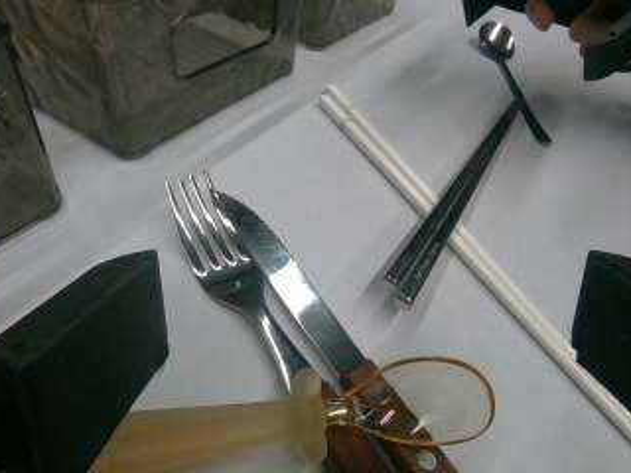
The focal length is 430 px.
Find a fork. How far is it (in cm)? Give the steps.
Pixel: (229, 274)
Edges: (212, 295), (259, 269)
Apparent span = sqrt((259 - 212)^2 + (295 - 269)^2) = 54 px
Actual span: about 2.1 cm
Distance = focal length * actual span / apparent span = 430 * 2.1 / 54 = 16.7 cm
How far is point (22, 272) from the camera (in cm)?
16.2
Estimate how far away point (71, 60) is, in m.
0.187
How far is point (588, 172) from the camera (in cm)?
28.2
